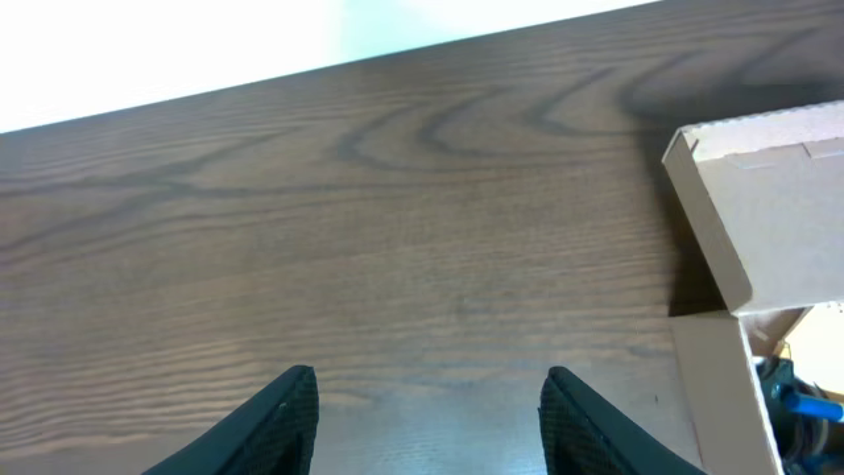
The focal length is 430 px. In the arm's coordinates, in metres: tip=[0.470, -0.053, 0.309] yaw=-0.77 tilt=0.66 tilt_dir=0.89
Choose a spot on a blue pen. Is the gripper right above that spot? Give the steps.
Blue pen: pixel (805, 404)
Where the gripper would land: (447, 342)
Error right in the image ≈ 0.296 m
Error up in the image ≈ -0.046 m
Image right, in the arm's axes = (cos(yaw), sin(yaw)) = (cos(-0.77), sin(-0.77)) = (0.718, -0.696)
Image up, in the arm's axes = (-sin(yaw), cos(yaw)) = (0.696, 0.718)
Move = error right × image right + error up × image up = 0.296 × (0.718, -0.696) + (-0.046) × (0.696, 0.718) = (0.181, -0.239) m
Goal = tip + move = (0.470, -0.053) + (0.181, -0.239) = (0.651, -0.292) m
Distance to move = √(0.181² + (-0.239)²) = 0.300 m
Lined up (within 0.02 m)? 0.300 ≥ 0.02, so no
